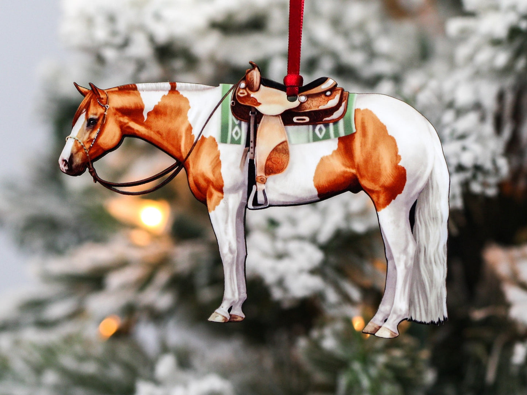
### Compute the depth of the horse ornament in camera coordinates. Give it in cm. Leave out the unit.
19.2

